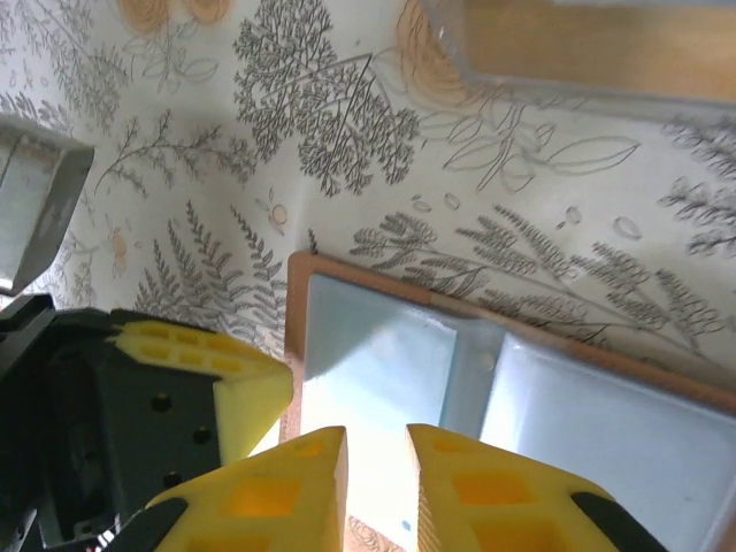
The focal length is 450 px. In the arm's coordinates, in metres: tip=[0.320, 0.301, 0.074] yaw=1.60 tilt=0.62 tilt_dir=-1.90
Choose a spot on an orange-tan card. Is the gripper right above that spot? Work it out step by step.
Orange-tan card: pixel (575, 40)
Where the gripper would land: (470, 359)
Error right in the picture ~ 0.022 m
Error up in the picture ~ 0.085 m
Picture right, in the arm's axes = (cos(yaw), sin(yaw)) = (cos(1.60), sin(1.60)) = (-0.029, 1.000)
Picture up, in the arm's axes = (-sin(yaw), cos(yaw)) = (-1.000, -0.029)
Move = error right * picture right + error up * picture up = 0.022 * (-0.029, 1.000) + 0.085 * (-1.000, -0.029) = (-0.086, 0.020) m
New position = tip + move = (0.320, 0.301) + (-0.086, 0.020) = (0.234, 0.321) m
Distance to move = sqrt((-0.086)**2 + 0.020**2) = 0.088 m
Lined up (within 0.02 m)? 0.088 >= 0.02, so no
